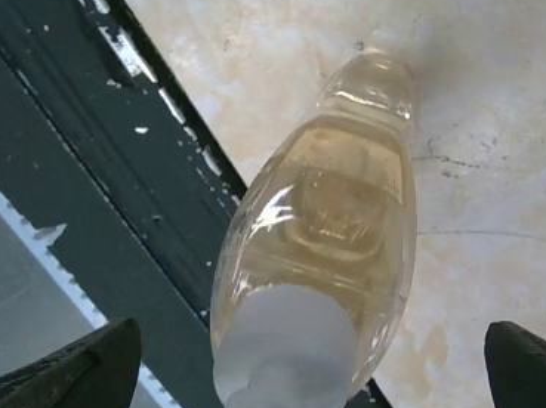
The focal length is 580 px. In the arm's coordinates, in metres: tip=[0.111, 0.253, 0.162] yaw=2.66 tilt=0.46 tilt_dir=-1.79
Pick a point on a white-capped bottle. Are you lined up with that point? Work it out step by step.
White-capped bottle: pixel (317, 259)
Where the gripper would land: (313, 321)
Error right in the picture ≈ 0.001 m
Error up in the picture ≈ 0.021 m
Picture right, in the arm's axes = (cos(yaw), sin(yaw)) = (cos(2.66), sin(2.66)) = (-0.886, 0.463)
Picture up, in the arm's axes = (-sin(yaw), cos(yaw)) = (-0.463, -0.886)
Move = error right × picture right + error up × picture up = 0.001 × (-0.886, 0.463) + 0.021 × (-0.463, -0.886) = (-0.011, -0.018) m
New position = tip + move = (0.111, 0.253) + (-0.011, -0.018) = (0.100, 0.235) m
Length of the move = √((-0.011)² + (-0.018)²) = 0.021 m
Lined up (within 0.02 m)? 0.021 ≥ 0.02, so no
